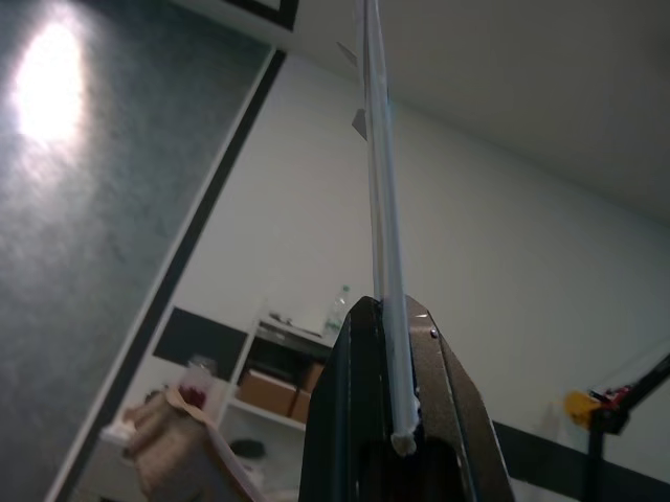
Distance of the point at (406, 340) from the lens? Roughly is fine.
Close to 8 cm.

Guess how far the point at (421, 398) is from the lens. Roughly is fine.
Somewhere near 7 cm.

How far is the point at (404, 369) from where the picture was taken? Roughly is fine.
Depth: 7 cm.

